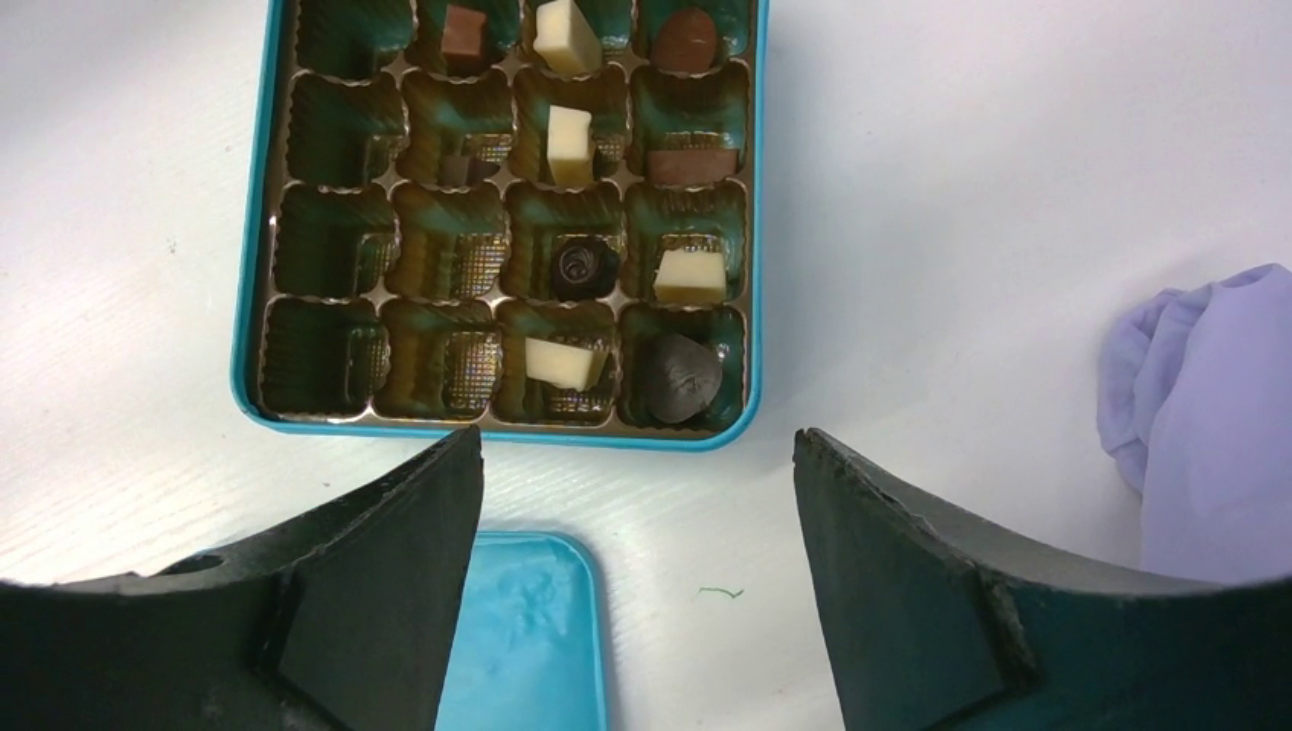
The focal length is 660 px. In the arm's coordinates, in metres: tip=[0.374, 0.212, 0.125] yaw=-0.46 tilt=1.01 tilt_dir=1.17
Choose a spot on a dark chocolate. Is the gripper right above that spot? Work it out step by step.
Dark chocolate: pixel (680, 366)
Going straight down, the gripper lands at: (655, 443)
Offset right in the picture ≈ 0.007 m
Offset up in the picture ≈ 0.028 m
Picture right, in the arm's axes = (cos(yaw), sin(yaw)) = (cos(-0.46), sin(-0.46)) = (0.896, -0.444)
Picture up, in the arm's axes = (-sin(yaw), cos(yaw)) = (0.444, 0.896)
Move = offset right * picture right + offset up * picture up = 0.007 * (0.896, -0.444) + 0.028 * (0.444, 0.896) = (0.019, 0.022) m
Target = tip + move = (0.374, 0.212) + (0.019, 0.022) = (0.393, 0.234) m
Distance to move = sqrt(0.019^2 + 0.022^2) = 0.029 m
Lined up (within 0.02 m)? 0.029 >= 0.02, so no
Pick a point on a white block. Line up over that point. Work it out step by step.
White block: pixel (567, 44)
Going straight down, the gripper lands at: (655, 443)
Offset right in the picture ≈ -0.033 m
Offset up in the picture ≈ 0.148 m
Picture right, in the arm's axes = (cos(yaw), sin(yaw)) = (cos(-0.46), sin(-0.46)) = (0.896, -0.444)
Picture up, in the arm's axes = (-sin(yaw), cos(yaw)) = (0.444, 0.896)
Move = offset right * picture right + offset up * picture up = -0.033 * (0.896, -0.444) + 0.148 * (0.444, 0.896) = (0.036, 0.147) m
Target = tip + move = (0.374, 0.212) + (0.036, 0.147) = (0.410, 0.359) m
Distance to move = sqrt(0.036^2 + 0.147^2) = 0.151 m
Already lined up (within 0.02 m)? 0.151 >= 0.02, so no
